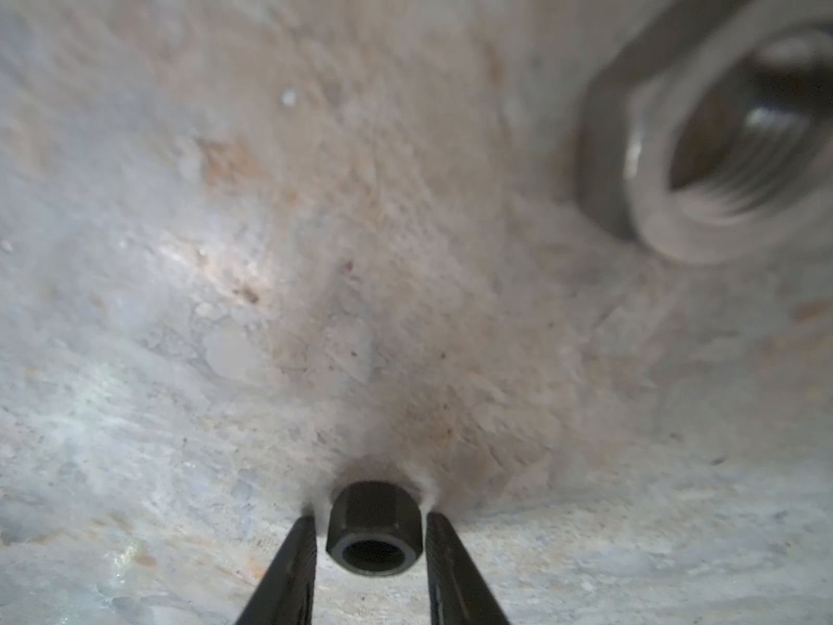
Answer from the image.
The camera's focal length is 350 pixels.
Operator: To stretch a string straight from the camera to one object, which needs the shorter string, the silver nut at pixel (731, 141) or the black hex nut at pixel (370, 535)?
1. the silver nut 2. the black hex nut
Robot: 1. the silver nut
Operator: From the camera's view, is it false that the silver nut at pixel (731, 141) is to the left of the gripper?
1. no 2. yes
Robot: 2. yes
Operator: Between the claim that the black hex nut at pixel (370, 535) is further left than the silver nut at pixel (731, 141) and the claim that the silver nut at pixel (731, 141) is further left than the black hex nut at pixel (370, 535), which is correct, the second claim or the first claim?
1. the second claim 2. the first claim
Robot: 2. the first claim
